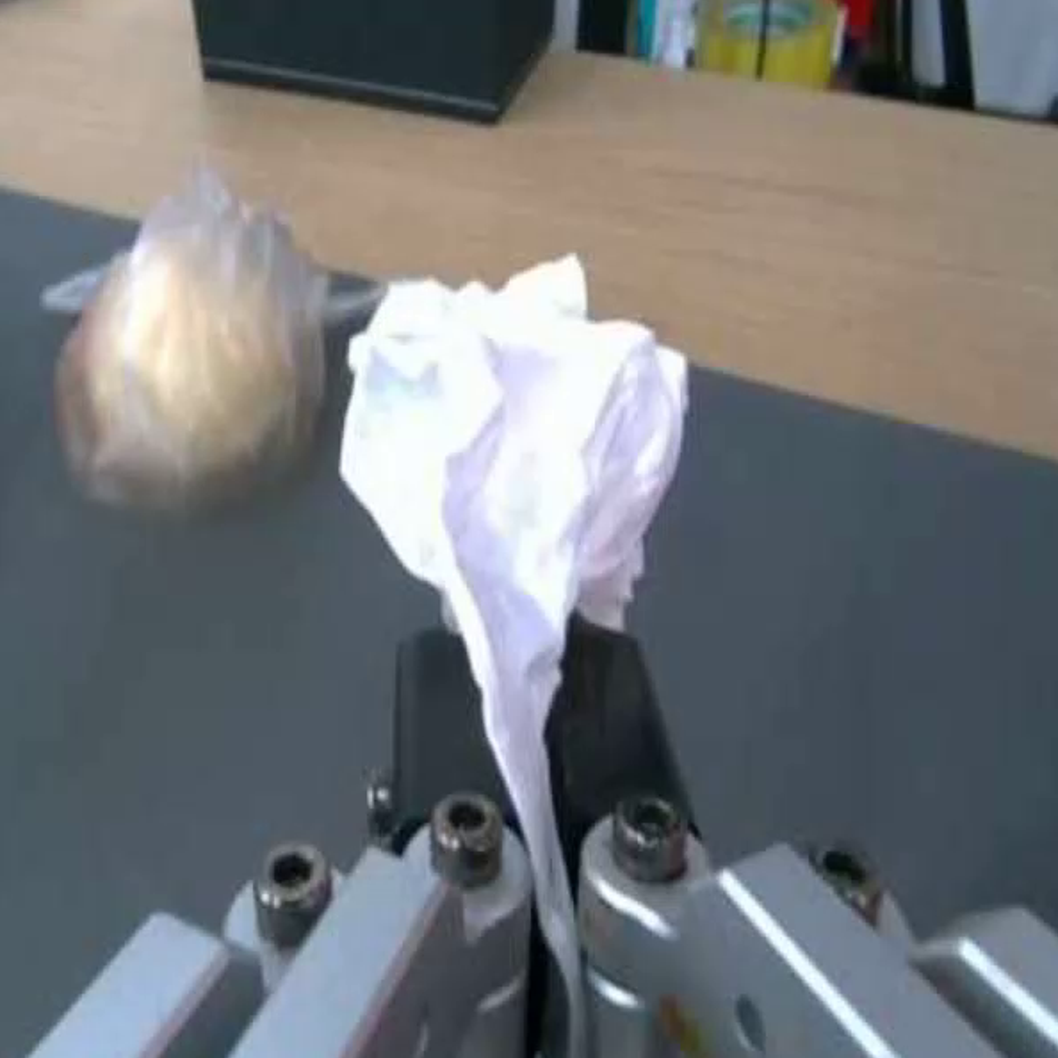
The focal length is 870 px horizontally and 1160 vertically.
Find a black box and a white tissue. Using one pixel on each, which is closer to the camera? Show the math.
Black box: at (444, 41), depth ~ 49.2 cm
White tissue: at (510, 451), depth ~ 11.9 cm
Depths: 11.9 < 49.2
Closer: white tissue
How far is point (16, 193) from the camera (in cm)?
47.6
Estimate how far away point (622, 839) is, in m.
0.096
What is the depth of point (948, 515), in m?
0.309
